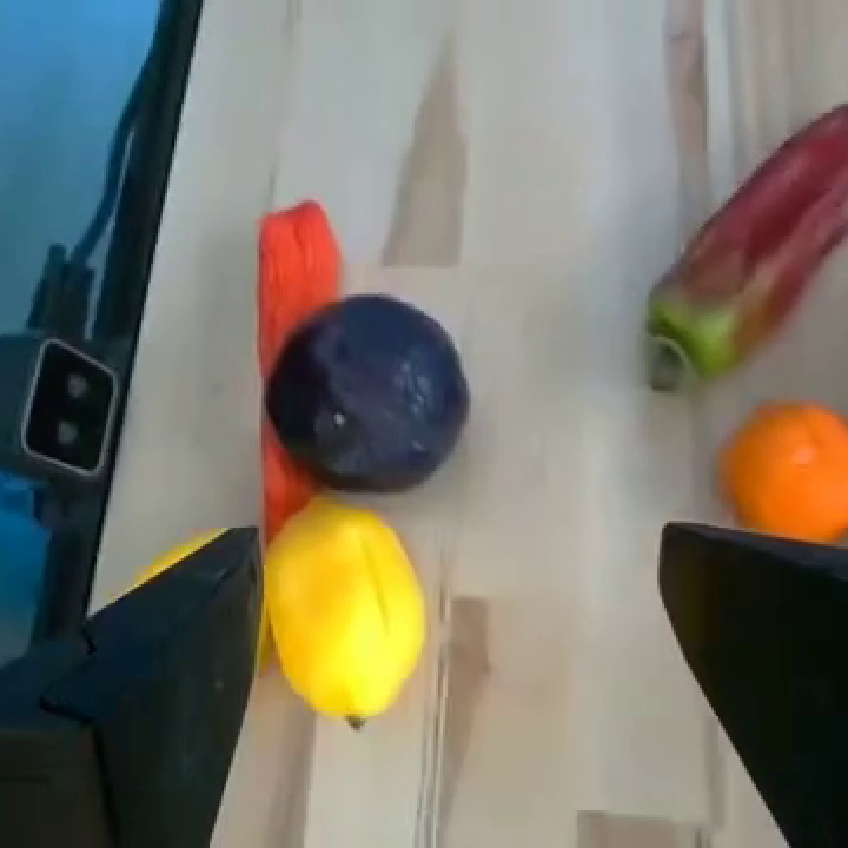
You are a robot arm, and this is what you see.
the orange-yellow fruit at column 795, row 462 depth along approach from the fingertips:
11.4 cm
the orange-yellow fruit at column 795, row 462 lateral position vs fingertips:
right 10.8 cm
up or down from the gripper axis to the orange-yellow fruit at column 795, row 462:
down
